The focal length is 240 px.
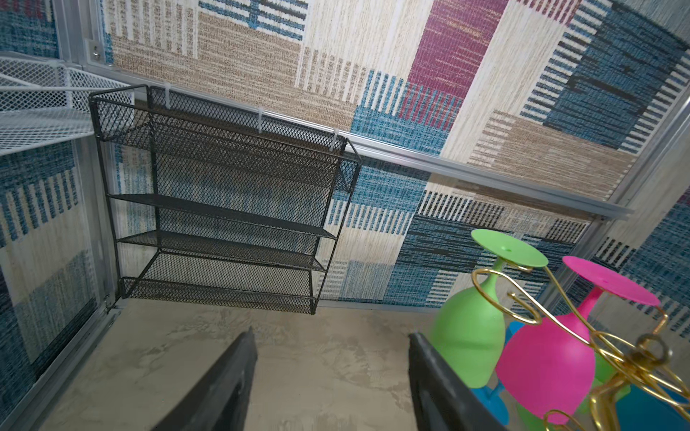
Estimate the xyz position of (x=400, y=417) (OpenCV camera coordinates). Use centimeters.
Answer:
(12.0, 34.1, 42.1)

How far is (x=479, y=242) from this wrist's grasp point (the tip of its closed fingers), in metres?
0.24

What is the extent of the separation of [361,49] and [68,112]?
16.89 inches

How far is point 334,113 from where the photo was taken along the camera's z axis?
0.46 m

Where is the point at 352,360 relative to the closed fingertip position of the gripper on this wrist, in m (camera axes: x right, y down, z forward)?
(0.043, 0.238, 0.398)

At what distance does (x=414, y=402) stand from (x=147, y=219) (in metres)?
0.56

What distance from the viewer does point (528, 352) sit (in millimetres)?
299

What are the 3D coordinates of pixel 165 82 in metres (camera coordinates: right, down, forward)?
(-0.271, -0.193, 0.395)

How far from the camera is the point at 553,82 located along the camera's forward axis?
1.639 ft

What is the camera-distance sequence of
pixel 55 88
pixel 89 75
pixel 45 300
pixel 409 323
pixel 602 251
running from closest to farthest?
pixel 55 88
pixel 89 75
pixel 45 300
pixel 409 323
pixel 602 251

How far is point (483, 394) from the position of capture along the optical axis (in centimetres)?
49.5

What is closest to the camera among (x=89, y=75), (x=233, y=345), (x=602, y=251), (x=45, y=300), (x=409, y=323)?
(x=233, y=345)

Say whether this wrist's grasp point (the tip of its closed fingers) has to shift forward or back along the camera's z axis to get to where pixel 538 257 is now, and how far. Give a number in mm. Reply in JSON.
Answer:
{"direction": "forward", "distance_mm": 168}

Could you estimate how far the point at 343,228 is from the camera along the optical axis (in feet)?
1.91

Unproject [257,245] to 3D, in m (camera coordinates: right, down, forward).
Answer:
(-0.161, 0.075, 0.527)

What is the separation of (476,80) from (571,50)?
0.20 m

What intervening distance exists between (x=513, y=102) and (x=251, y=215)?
1.910 feet

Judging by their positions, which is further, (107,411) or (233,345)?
(107,411)

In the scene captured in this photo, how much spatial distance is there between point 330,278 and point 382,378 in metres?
0.23

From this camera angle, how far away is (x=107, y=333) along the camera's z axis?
42.2cm

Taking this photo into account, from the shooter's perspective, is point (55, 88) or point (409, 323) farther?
point (409, 323)

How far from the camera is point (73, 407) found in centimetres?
32.8

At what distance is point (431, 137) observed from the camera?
0.51 m

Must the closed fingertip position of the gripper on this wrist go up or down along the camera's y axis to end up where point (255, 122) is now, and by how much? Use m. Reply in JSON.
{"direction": "up", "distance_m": 0.186}

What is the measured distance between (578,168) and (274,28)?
0.77 meters

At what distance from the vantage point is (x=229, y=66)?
0.40 meters
